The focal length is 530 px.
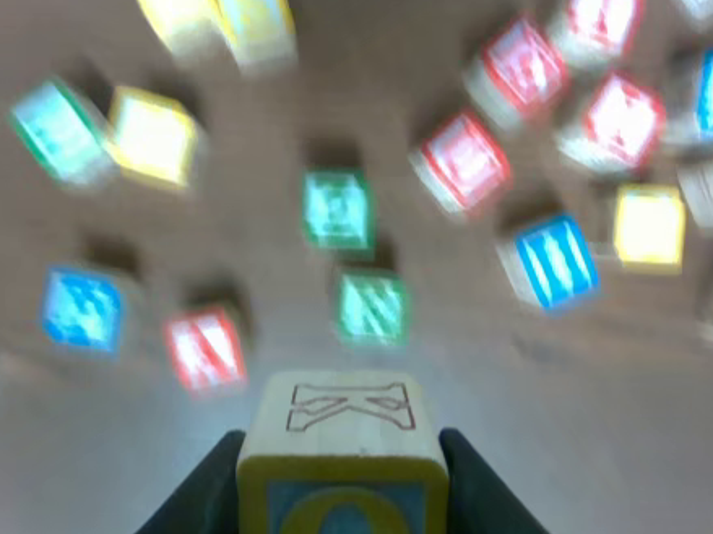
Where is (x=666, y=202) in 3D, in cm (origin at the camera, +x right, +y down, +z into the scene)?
(14.3, -3.0, 24.9)

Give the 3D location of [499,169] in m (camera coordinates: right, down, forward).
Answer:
(0.064, -0.044, 0.243)

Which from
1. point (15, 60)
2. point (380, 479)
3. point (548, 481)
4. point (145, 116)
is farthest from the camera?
point (548, 481)

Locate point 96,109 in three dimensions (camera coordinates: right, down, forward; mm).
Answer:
(-127, -77, 251)

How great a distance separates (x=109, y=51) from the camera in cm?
25.6

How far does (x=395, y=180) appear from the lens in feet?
0.885

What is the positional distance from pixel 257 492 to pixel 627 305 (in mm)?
261

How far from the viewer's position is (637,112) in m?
0.246

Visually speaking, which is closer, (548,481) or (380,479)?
(380,479)

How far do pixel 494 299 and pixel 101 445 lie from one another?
0.717 feet

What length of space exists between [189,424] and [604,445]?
0.727ft

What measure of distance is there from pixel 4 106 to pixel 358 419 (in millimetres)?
266

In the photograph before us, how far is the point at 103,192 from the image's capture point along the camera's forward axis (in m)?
0.260

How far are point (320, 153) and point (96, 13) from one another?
5.12 inches

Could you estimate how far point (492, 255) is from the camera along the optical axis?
0.276 meters

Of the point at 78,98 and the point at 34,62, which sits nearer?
the point at 78,98

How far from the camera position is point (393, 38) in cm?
26.6

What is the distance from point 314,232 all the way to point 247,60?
0.310ft

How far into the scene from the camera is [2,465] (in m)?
0.263

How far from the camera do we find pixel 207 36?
9.91 inches

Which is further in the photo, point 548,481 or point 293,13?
point 548,481

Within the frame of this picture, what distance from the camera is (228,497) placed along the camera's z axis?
7.3 cm

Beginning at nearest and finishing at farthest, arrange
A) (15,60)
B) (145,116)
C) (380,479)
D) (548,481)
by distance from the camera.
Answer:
(380,479) < (145,116) < (15,60) < (548,481)
